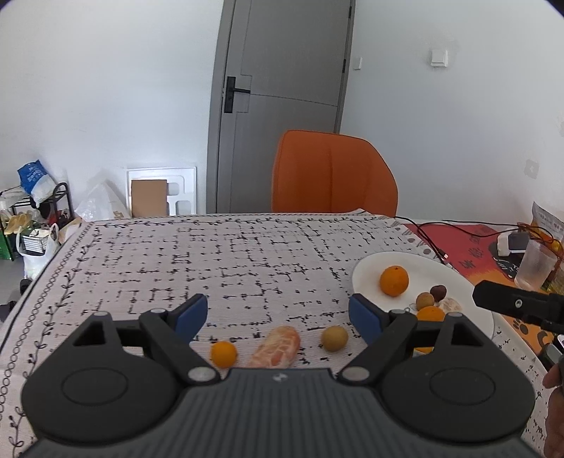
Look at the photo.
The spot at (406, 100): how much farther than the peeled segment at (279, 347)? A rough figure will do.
The spot at (406, 100) is 85 cm farther back.
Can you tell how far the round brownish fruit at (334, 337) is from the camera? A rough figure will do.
Depth: 24 cm.
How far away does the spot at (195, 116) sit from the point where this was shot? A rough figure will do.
Roughly 143 cm from the viewpoint.
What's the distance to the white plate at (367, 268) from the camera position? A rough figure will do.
About 33 cm.
